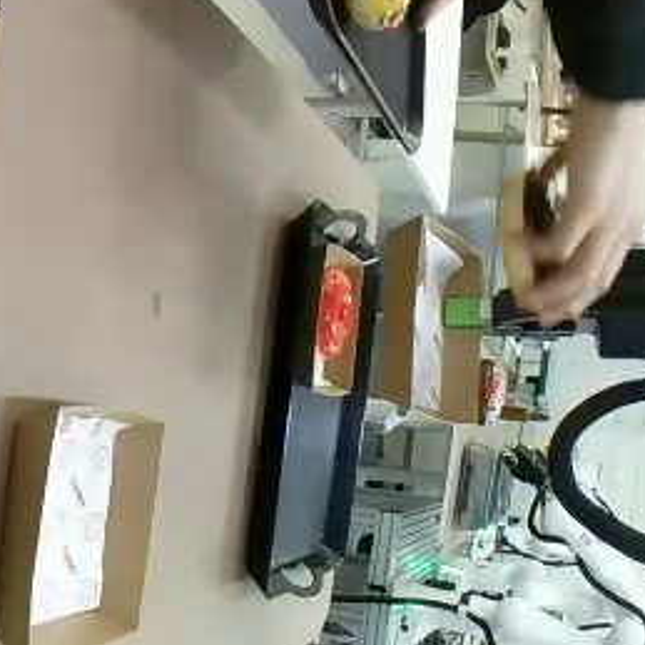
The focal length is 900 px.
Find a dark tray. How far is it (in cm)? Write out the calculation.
Position in the image: (317, 501)
Edges: (292, 591), (337, 213)
Apparent span = sqrt((337 - 292)^2 + (591 - 213)^2) = 381 px
Real span: about 40.8 cm
Distance from the camera = focal length * real span / apparent span = 900 * 40.8 / 381 = 96.4 cm
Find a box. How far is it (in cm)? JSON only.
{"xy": [133, 456], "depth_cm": 58.7}
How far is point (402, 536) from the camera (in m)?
2.541
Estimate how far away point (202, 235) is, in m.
0.665
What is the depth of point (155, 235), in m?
0.597
